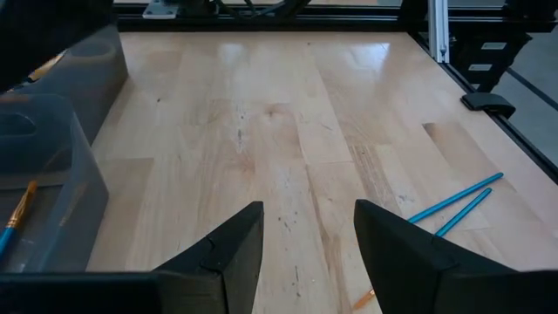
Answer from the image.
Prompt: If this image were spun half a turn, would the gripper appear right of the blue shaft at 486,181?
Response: Yes.

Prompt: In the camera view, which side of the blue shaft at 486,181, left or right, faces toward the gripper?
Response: Left.

